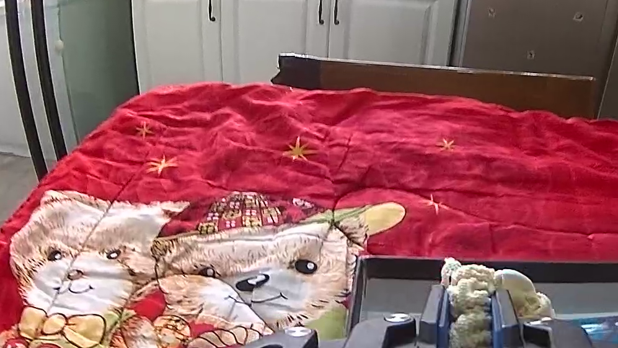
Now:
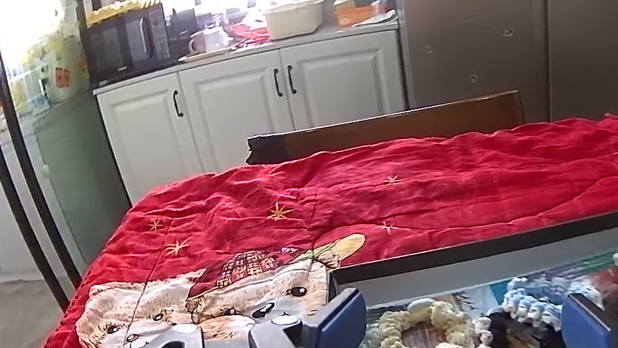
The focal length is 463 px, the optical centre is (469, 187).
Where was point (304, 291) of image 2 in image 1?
[313, 267]
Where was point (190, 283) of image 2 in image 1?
[165, 218]
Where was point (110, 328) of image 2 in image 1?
[52, 253]
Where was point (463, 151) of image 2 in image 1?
[534, 131]
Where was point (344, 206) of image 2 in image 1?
[383, 162]
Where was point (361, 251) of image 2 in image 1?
[398, 229]
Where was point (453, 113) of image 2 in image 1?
[519, 84]
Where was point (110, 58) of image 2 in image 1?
out of view
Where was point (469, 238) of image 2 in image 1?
[539, 245]
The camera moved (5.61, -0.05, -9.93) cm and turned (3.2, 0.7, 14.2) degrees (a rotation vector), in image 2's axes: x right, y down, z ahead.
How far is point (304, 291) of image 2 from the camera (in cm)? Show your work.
Same point in image 1: (313, 267)
Lens distortion: too large to triangulate
Estimated depth ≈ 36.1 cm
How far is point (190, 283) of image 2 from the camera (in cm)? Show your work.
Same point in image 1: (165, 218)
Lens distortion: too large to triangulate
Estimated depth ≈ 36.8 cm
